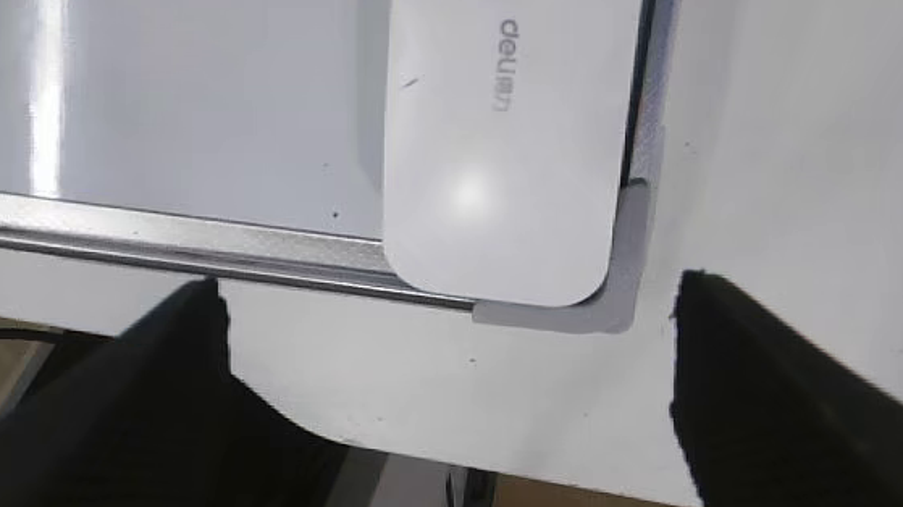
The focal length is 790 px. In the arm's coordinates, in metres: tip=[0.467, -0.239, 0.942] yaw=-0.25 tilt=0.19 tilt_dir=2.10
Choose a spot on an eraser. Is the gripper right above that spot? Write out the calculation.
Eraser: at (514, 44)
Going straight down, the gripper lands at: (485, 166)
Error right in the image: about 0.006 m
Error up in the image: about 0.032 m
Image right, in the arm's axes = (cos(yaw), sin(yaw)) = (cos(-0.25), sin(-0.25)) = (0.969, -0.247)
Image up, in the arm's axes = (-sin(yaw), cos(yaw)) = (0.247, 0.969)
Move = error right * image right + error up * image up = 0.006 * (0.969, -0.247) + 0.032 * (0.247, 0.969) = (0.014, 0.030) m
New position = tip + move = (0.467, -0.239) + (0.014, 0.030) = (0.481, -0.209) m
Length of the move = sqrt(0.014^2 + 0.030^2) = 0.033 m
Lined up (within 0.02 m)? 0.033 >= 0.02, so no
